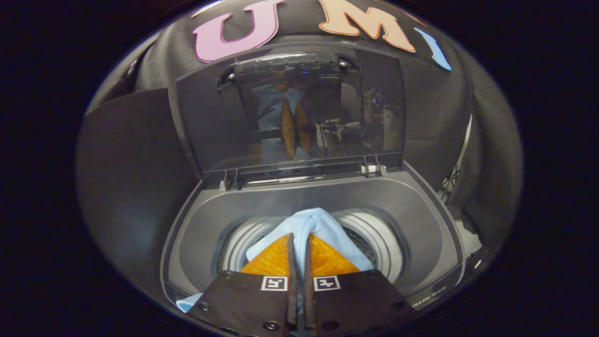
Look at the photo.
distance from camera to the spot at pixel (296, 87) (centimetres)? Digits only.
17.4
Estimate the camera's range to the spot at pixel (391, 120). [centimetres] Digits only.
20.1
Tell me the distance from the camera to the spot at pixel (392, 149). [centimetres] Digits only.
22.9
